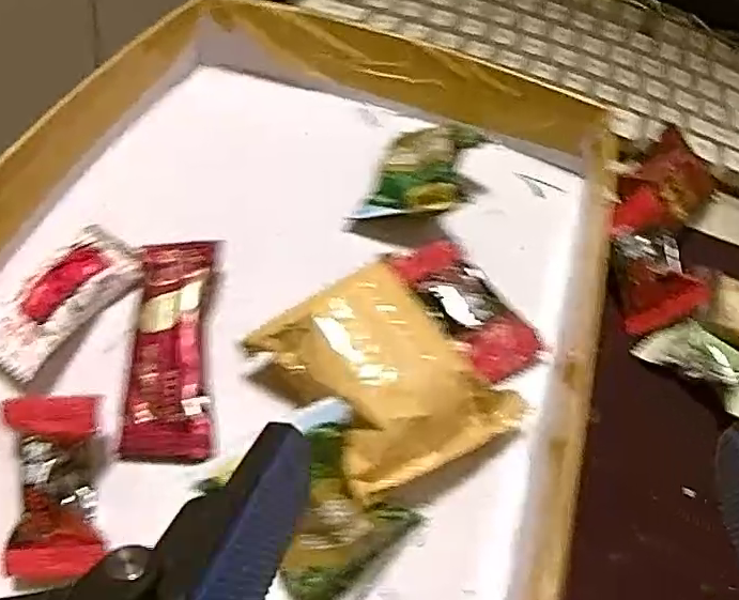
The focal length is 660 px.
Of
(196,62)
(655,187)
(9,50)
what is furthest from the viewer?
(9,50)

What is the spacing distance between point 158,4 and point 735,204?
1302 mm

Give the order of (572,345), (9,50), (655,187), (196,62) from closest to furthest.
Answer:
(572,345)
(655,187)
(196,62)
(9,50)

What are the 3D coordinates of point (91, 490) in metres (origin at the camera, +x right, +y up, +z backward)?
(-0.091, -0.060, -0.192)

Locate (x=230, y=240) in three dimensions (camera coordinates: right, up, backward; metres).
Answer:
(-0.058, 0.024, -0.266)

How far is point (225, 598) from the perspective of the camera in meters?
0.084

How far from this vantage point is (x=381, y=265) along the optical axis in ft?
0.738

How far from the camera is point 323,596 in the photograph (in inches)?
6.88

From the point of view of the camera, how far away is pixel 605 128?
0.922 ft

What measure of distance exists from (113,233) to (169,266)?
44 mm

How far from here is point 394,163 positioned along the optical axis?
0.276 m

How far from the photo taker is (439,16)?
0.349 meters

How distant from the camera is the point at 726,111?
333 millimetres

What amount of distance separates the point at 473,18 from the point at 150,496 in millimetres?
300

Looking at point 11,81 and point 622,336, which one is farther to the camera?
point 11,81

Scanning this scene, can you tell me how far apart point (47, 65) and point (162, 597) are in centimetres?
122.0

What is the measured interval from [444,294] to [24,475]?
158mm

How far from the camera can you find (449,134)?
0.273 m

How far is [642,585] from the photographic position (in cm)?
19.1

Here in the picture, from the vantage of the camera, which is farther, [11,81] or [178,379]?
[11,81]

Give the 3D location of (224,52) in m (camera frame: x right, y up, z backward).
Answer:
(-0.082, 0.129, -0.329)

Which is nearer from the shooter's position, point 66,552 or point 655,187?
point 66,552

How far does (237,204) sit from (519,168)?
136mm
